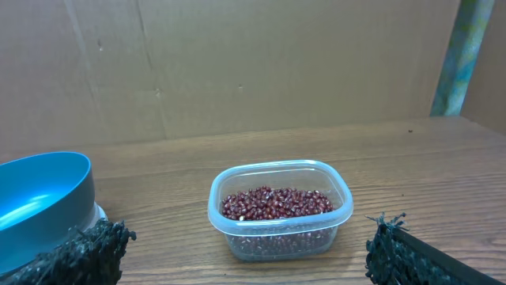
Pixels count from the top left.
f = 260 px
What forward advance puts the fingertips level with the blue bowl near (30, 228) in cm? Format: JSON
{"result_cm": 11.2}
Figure out whether the blue bowl lies left or right of the hand. Format: JSON
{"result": "left"}
